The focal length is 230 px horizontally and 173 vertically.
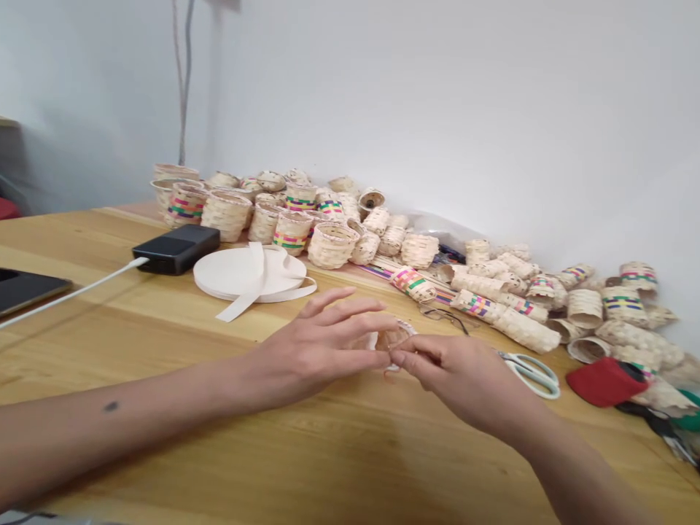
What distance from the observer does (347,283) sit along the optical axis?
1.554 feet

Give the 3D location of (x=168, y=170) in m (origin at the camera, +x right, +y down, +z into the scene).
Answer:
(-0.366, -0.253, 0.549)

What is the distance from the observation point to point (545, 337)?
37.2cm

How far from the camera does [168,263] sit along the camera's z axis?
1.229 feet

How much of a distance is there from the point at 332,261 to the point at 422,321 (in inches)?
9.23

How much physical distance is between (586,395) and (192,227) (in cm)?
76.2

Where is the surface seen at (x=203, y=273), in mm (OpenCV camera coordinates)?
(-211, 22, 380)

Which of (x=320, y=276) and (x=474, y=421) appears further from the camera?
(x=320, y=276)

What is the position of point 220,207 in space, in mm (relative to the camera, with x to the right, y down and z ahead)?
(-227, -132, 460)

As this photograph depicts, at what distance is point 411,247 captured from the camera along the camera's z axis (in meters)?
0.556

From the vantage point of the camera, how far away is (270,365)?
0.178 m

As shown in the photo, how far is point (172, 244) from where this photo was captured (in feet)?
1.293

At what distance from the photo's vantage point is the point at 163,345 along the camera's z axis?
0.943 ft

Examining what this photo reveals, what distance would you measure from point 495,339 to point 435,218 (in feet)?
1.549

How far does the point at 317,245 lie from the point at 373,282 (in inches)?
6.14

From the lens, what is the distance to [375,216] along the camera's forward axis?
60.7cm

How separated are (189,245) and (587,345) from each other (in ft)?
2.780

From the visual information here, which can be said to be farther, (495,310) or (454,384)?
(495,310)

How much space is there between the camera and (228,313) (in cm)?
33.9

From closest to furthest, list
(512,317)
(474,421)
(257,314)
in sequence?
(474,421)
(257,314)
(512,317)

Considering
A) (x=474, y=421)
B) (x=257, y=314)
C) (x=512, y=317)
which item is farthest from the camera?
(x=512, y=317)

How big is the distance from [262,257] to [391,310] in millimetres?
263

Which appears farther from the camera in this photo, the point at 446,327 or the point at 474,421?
the point at 446,327
